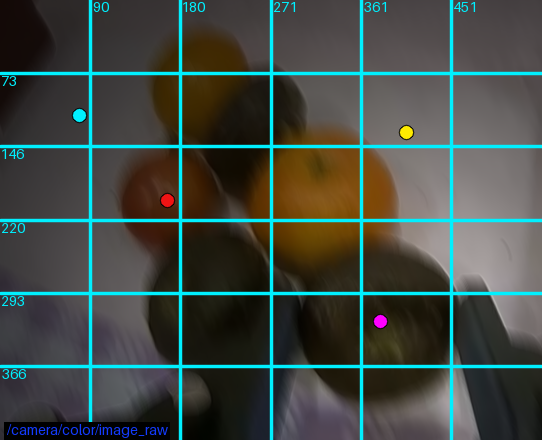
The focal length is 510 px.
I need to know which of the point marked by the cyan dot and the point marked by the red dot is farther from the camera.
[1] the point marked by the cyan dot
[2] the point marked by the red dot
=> [1] the point marked by the cyan dot
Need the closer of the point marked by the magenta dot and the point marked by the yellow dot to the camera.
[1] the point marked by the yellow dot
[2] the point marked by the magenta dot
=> [2] the point marked by the magenta dot
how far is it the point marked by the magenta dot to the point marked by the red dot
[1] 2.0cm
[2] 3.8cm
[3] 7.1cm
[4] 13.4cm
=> [3] 7.1cm
